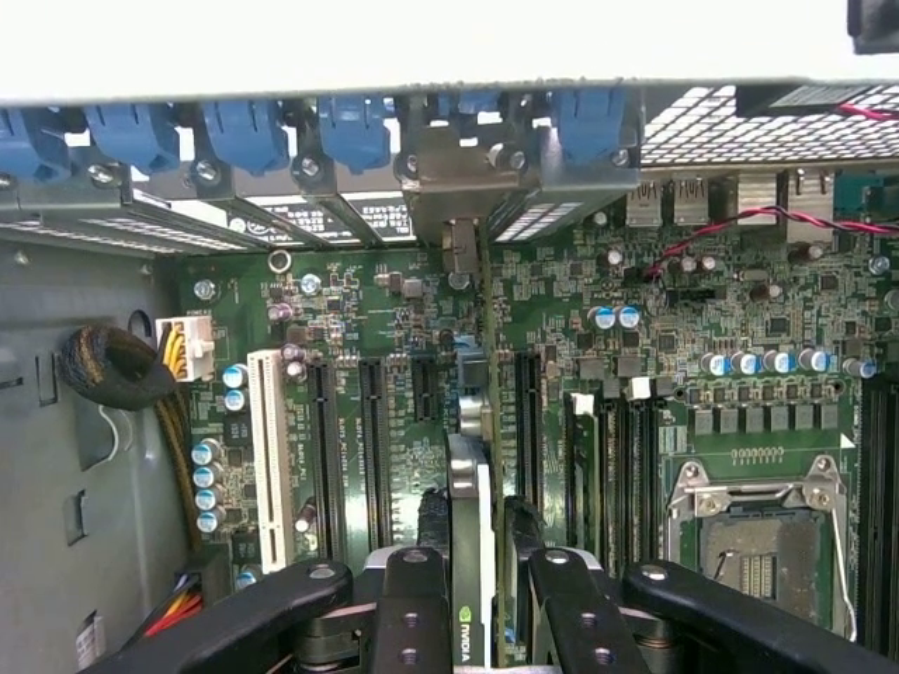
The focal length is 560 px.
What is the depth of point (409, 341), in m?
0.221
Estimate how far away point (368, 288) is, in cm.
21.9
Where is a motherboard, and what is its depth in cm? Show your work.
Pixel: (669, 413)
Opposite edges: (214, 360), (862, 414)
Apparent span = √((862 - 214)² + (414 - 360)²) = 650 px
True span ≈ 26.5 cm
Distance from the camera = focal length · true span / apparent span = 560 · 26.5 / 650 = 22.8 cm
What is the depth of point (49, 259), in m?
0.155
